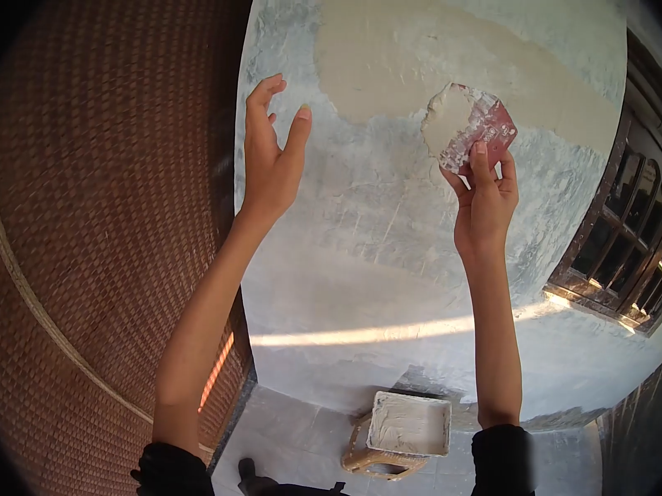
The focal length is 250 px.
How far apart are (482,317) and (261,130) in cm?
30.6

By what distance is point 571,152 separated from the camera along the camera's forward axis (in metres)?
0.344

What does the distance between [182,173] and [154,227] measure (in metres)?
0.155

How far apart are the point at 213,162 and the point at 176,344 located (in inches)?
23.39

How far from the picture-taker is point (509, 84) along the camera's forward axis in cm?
33.1

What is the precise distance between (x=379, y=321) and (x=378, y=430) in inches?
20.13

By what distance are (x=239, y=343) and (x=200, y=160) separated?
3.269ft

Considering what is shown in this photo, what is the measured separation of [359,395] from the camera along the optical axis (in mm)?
1152

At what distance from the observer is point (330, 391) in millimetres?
1206

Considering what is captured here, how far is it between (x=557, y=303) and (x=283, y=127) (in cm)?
91.3

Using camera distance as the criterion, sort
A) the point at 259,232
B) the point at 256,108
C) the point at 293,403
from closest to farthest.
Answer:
the point at 256,108, the point at 259,232, the point at 293,403

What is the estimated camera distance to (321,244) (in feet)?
2.210

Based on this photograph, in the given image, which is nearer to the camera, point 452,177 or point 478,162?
point 478,162

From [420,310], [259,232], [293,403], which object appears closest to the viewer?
[259,232]

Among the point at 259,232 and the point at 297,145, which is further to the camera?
the point at 259,232

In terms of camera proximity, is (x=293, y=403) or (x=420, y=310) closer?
(x=420, y=310)

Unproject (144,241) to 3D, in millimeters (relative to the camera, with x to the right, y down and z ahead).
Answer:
(-435, -19, 474)

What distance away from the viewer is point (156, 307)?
0.551 meters

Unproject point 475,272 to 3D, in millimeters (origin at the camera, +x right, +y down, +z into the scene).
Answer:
(152, 25, 237)

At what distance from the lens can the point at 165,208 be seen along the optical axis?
1.726ft

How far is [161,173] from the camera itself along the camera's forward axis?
1.537 ft

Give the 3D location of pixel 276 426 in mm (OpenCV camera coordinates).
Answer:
(-313, 989, 1136)

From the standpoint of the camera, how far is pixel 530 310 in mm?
580
